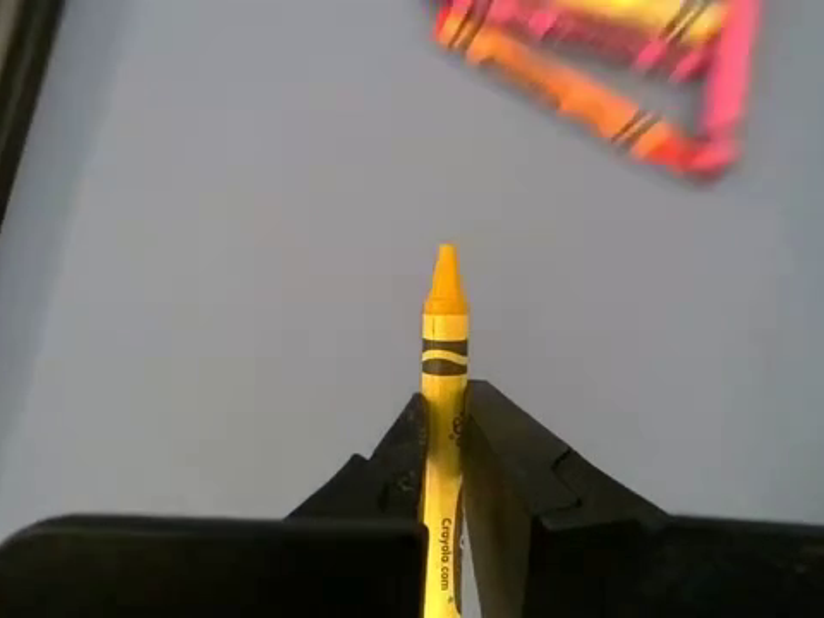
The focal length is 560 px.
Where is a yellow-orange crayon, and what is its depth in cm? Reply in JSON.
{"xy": [632, 127], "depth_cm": 16.8}
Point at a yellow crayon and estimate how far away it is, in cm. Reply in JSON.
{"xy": [442, 400], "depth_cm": 9.5}
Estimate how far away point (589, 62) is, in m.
0.176
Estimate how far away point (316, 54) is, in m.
0.189
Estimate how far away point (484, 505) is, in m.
0.073
